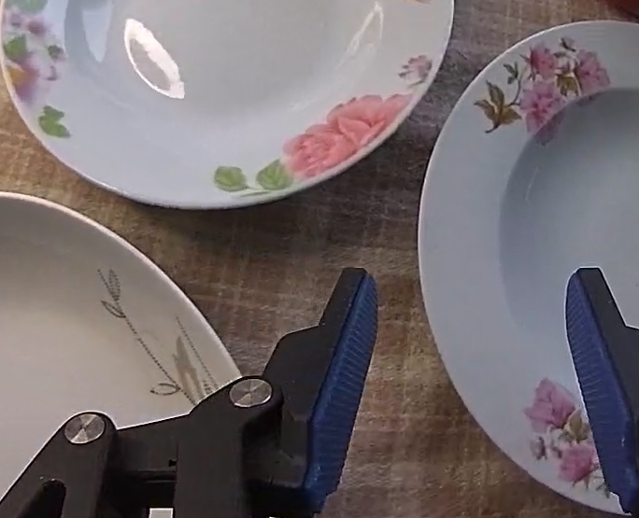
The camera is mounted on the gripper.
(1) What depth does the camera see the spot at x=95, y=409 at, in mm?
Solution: About 186 mm.
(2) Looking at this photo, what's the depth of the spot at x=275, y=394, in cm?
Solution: Depth: 8.5 cm.
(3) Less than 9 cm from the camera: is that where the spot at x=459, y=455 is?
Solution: No.
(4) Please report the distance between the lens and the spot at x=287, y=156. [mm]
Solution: About 185 mm from the camera.
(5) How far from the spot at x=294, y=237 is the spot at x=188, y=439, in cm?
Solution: Close to 13.3 cm.
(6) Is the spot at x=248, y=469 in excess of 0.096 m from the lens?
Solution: No.
